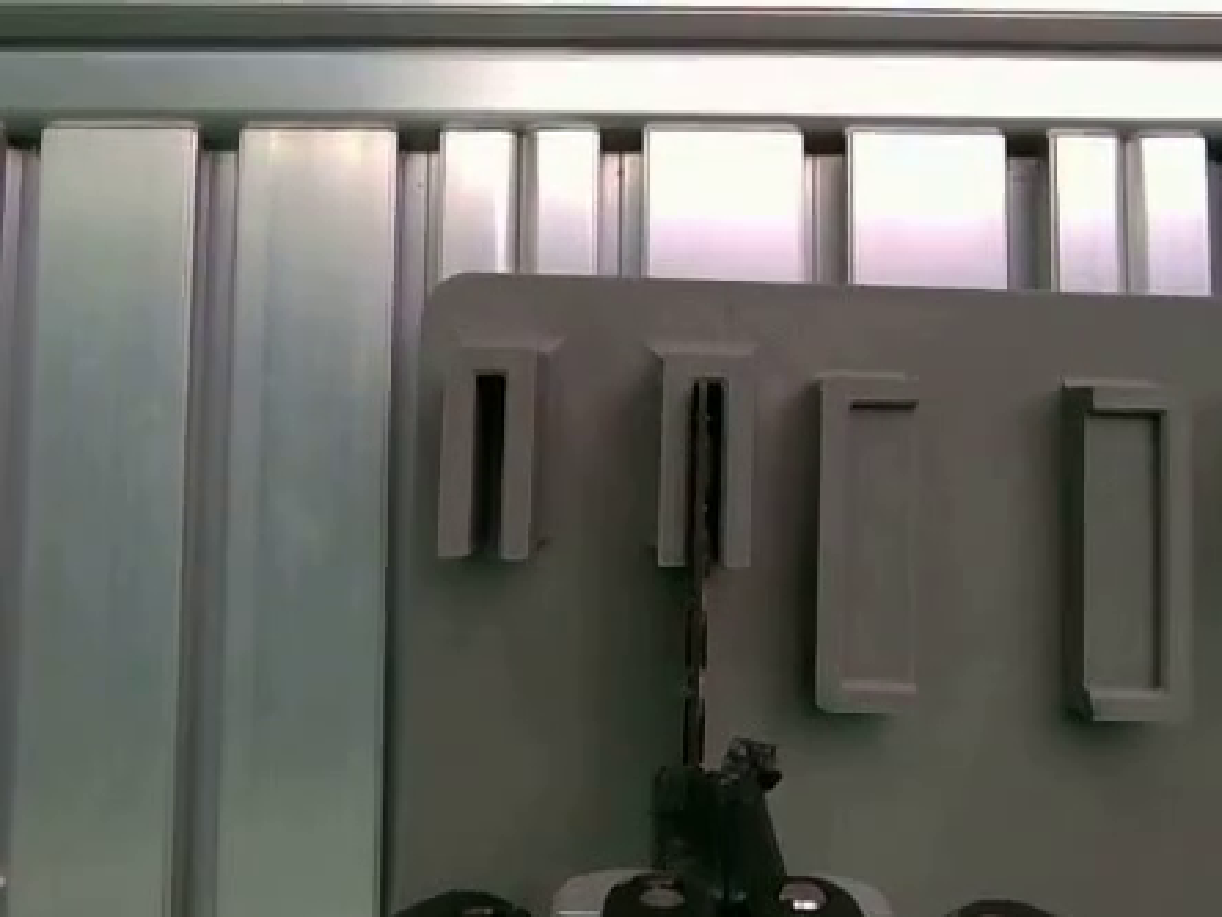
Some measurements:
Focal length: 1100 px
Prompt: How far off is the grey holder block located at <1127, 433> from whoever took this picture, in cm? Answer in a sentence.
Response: The distance from the camera to the grey holder block located at <1127, 433> is 19.2 centimetres.

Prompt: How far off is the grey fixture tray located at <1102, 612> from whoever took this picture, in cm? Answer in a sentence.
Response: The distance from the camera to the grey fixture tray located at <1102, 612> is 19.0 centimetres.

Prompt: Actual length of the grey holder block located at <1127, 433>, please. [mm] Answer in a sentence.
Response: At full length, the grey holder block located at <1127, 433> measures close to 58 millimetres.

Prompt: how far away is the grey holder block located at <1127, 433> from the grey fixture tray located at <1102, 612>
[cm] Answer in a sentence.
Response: Measured point to point, the grey fixture tray located at <1102, 612> and the grey holder block located at <1127, 433> are 3.2 centimetres apart.

